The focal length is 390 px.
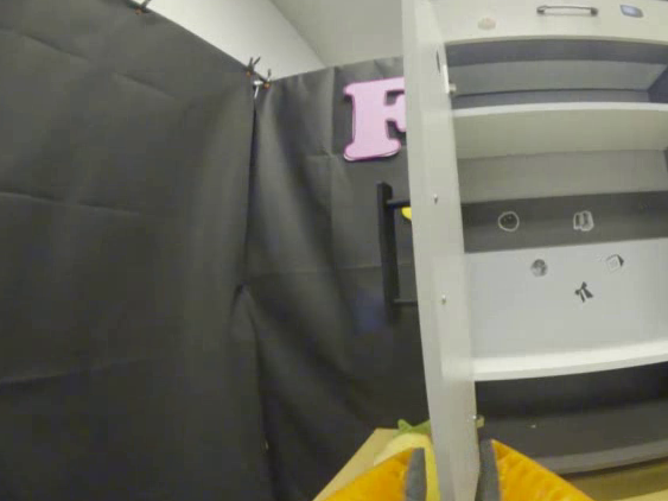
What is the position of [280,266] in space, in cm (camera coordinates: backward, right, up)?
(-118.7, -17.0, -5.5)

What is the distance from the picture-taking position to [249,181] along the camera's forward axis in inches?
48.45

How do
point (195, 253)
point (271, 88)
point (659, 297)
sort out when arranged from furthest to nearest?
point (271, 88), point (195, 253), point (659, 297)

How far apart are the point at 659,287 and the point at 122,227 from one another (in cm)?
125.3

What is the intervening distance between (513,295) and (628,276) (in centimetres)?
27.9

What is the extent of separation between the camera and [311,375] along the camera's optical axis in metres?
1.16

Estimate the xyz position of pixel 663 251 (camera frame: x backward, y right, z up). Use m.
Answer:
(-0.614, 0.729, 0.004)

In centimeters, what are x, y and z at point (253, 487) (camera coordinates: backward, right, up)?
(-94.1, -31.3, -79.4)

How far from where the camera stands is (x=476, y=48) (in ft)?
1.85

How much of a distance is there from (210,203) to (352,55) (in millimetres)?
2342

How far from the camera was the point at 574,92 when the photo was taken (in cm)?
69.2

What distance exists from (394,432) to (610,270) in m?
0.82

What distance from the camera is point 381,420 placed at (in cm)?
110.9

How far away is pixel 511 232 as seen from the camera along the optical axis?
76.1 centimetres

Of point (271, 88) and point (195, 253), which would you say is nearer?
point (195, 253)

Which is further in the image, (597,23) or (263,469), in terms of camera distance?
(263,469)

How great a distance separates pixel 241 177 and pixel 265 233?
0.22 metres

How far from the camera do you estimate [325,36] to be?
7.994ft

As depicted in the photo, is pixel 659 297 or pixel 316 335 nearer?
pixel 659 297

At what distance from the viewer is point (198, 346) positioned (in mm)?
951

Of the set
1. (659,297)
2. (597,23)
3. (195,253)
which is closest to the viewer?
(597,23)

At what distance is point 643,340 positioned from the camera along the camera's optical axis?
0.51m

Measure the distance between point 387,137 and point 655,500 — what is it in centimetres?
127.8
